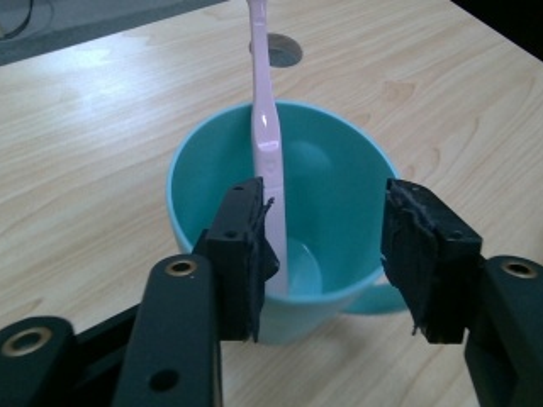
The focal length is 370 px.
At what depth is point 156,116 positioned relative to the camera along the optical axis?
0.277 metres

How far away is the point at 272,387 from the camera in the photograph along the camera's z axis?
0.189 metres

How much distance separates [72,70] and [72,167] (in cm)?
9.5

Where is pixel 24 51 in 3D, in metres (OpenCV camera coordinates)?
(-0.739, -0.456, 1.132)

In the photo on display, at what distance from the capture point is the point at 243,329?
79mm

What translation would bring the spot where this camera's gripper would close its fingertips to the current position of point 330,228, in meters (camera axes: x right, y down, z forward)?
(0.017, 0.011, 0.089)

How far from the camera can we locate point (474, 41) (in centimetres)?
39.7

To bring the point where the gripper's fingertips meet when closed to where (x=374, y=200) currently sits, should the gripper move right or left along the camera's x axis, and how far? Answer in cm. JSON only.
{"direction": "right", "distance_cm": 3.0}

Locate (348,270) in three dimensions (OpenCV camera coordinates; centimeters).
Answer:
(3.9, 3.4, 18.4)

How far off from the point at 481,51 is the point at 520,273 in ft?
1.341

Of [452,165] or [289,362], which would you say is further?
[452,165]

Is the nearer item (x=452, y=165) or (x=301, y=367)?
(x=301, y=367)

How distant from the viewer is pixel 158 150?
26.0 cm

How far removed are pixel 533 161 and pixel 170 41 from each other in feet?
1.088

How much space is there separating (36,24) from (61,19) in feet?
0.251

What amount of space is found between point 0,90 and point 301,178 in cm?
23.3

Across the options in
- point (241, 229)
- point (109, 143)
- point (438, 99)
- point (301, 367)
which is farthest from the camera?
point (438, 99)

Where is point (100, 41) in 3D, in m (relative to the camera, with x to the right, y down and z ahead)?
(-0.141, -0.135, 0.312)

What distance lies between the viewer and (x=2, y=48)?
1125mm

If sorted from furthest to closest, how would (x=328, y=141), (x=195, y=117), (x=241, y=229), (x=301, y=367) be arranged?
(x=195, y=117) > (x=301, y=367) > (x=328, y=141) > (x=241, y=229)

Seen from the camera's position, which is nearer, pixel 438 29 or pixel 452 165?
pixel 452 165

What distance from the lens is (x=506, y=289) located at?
64mm

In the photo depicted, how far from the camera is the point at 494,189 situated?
0.284 m

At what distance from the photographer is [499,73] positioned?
370 millimetres

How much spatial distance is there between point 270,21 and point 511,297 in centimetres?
36.3

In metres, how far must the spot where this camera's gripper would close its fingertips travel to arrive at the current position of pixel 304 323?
0.053

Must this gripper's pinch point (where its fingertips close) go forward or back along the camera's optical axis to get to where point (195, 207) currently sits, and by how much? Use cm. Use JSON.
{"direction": "forward", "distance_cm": 4.6}
